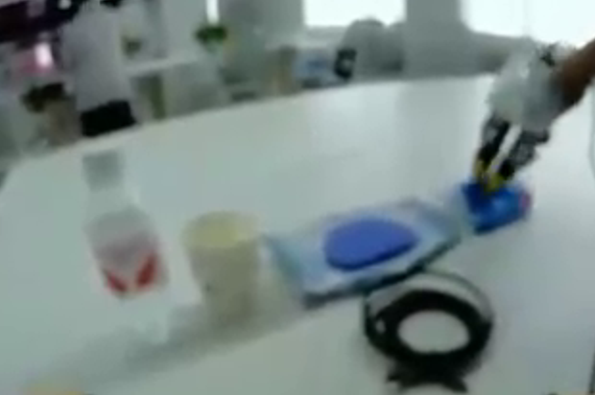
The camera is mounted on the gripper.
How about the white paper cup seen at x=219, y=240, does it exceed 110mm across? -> no
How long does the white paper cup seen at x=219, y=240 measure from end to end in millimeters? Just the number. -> 99
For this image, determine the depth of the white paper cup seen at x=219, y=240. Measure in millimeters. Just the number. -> 344
